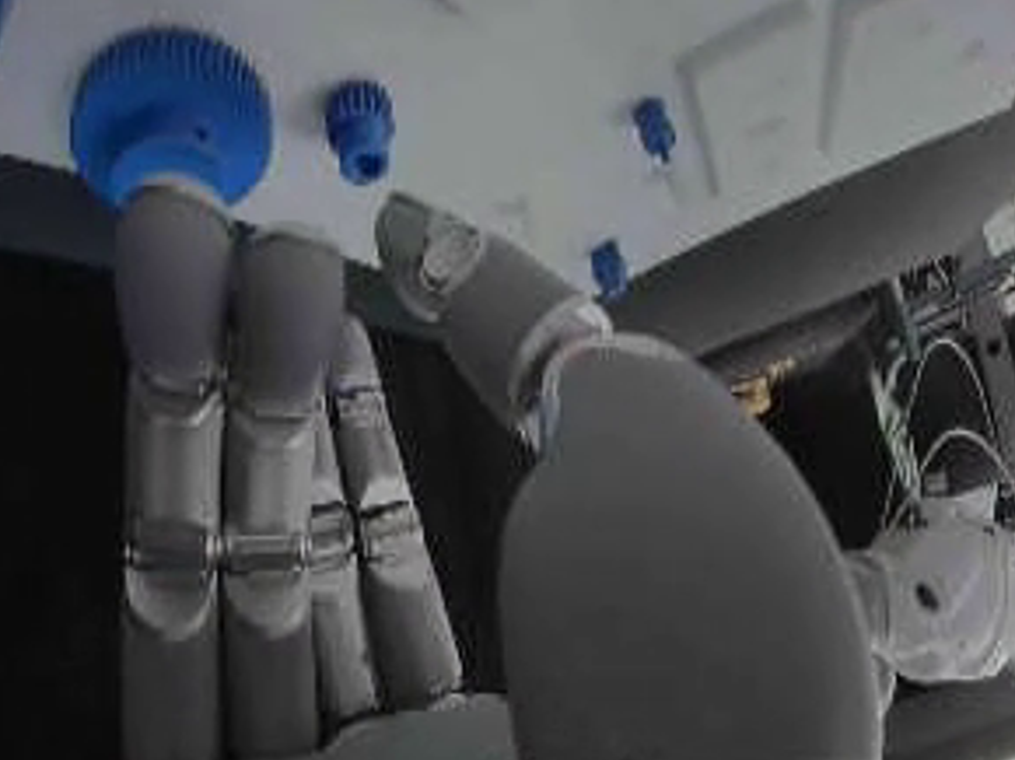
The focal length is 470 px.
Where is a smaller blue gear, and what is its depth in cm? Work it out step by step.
Location: (358, 124)
Edges: (358, 82), (358, 183)
Span in pixels = 183 - 82 = 101 px
Physical span ≈ 2.6 cm
Depth = focal length · physical span / span in pixels = 470 · 2.6 / 101 = 12.1 cm
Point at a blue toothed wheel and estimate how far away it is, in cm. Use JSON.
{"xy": [173, 117], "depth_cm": 9.8}
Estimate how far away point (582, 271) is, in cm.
29.2
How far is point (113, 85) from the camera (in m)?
0.087
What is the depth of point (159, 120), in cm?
9.6
